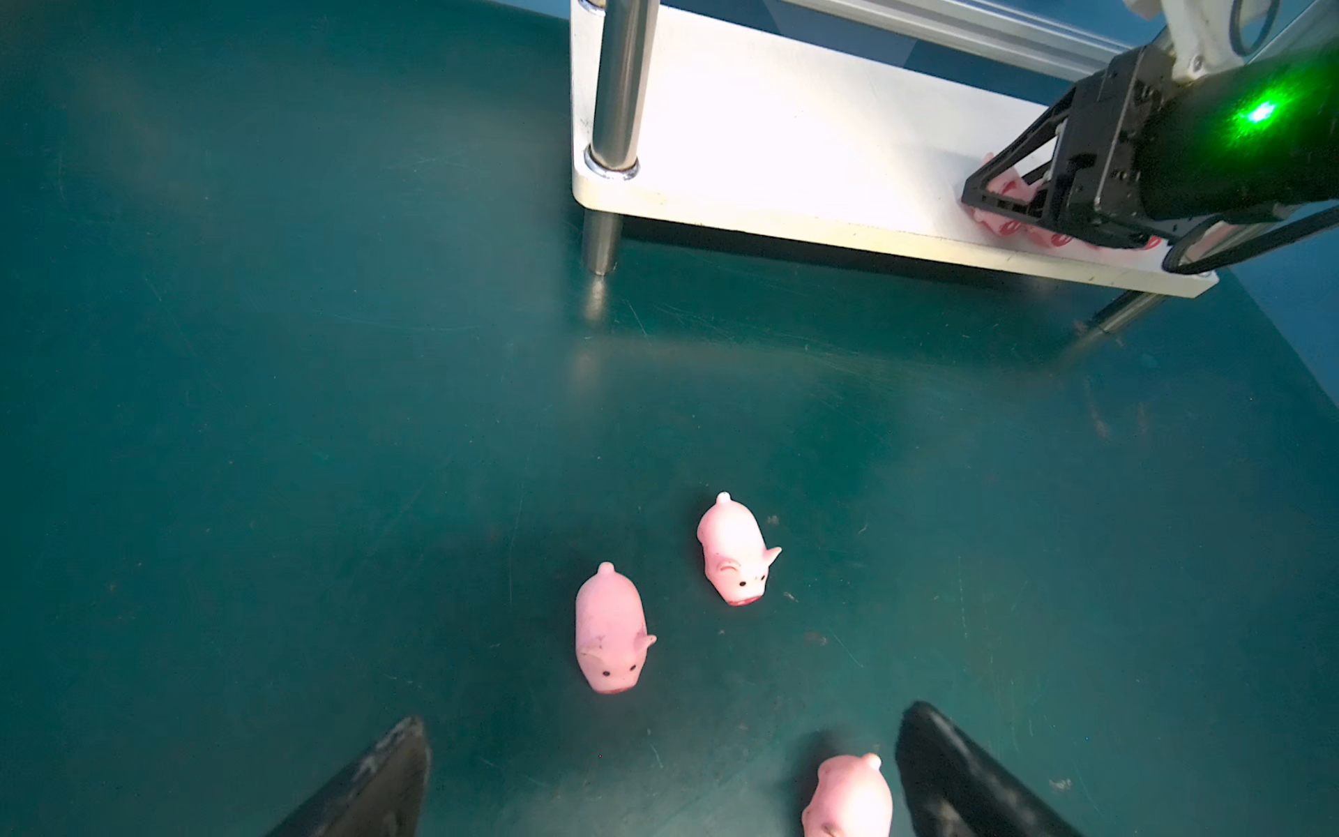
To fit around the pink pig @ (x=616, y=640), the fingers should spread 0.03 metres.
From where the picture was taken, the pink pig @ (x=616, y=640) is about 0.19 metres away.
